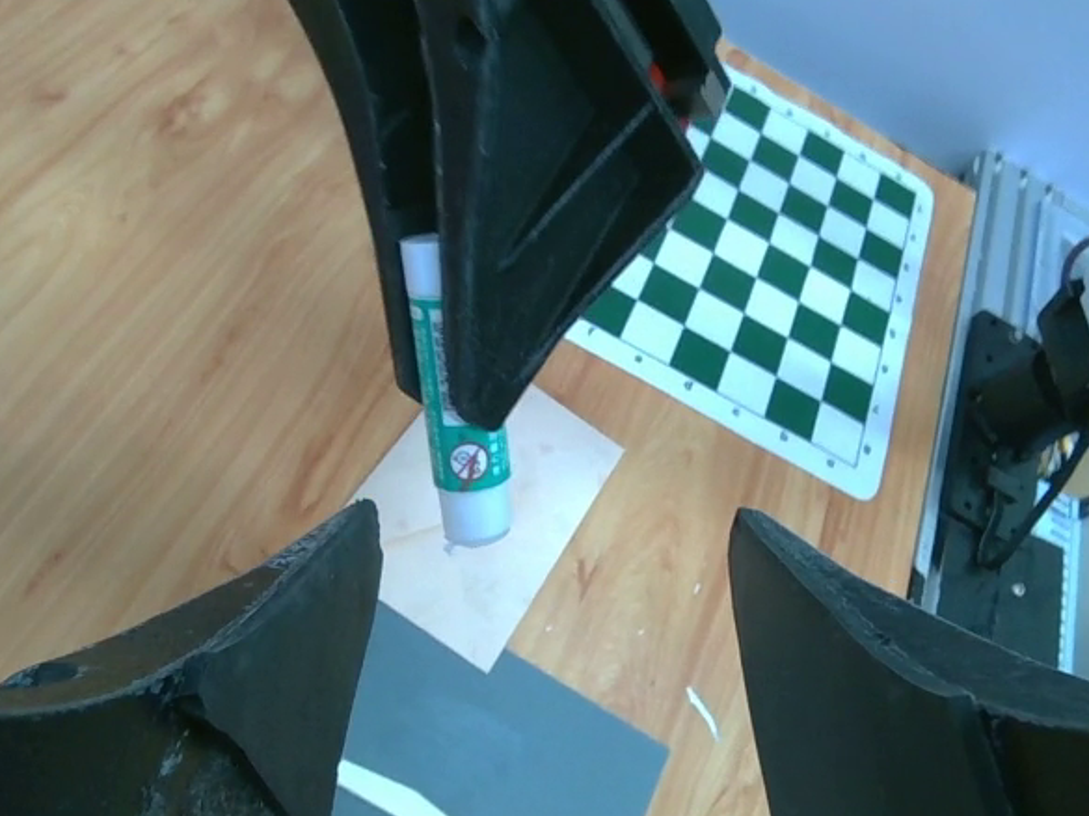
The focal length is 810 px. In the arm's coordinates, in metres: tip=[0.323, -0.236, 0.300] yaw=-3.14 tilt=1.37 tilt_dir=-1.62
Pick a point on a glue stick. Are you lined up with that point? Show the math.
Glue stick: at (468, 451)
Going straight down, the gripper lands at: (400, 716)
Error right in the picture ≈ -0.011 m, after correcting for the viewing angle (in raw pixels, the point is right of the landing spot)
Error up in the picture ≈ 0.030 m
Picture right, in the arm's axes = (cos(yaw), sin(yaw)) = (cos(-3.14), sin(-3.14)) = (-1.000, -0.002)
Picture up, in the arm's axes = (-sin(yaw), cos(yaw)) = (0.002, -1.000)
Move = error right × picture right + error up × picture up = -0.011 × (-1.000, -0.002) + 0.030 × (0.002, -1.000) = (0.011, -0.030) m
New position = tip + move = (0.323, -0.236) + (0.011, -0.030) = (0.334, -0.266) m
Length of the move = √(0.011² + (-0.030)²) = 0.032 m
Lined up (within 0.02 m)? 0.032 ≥ 0.02, so no
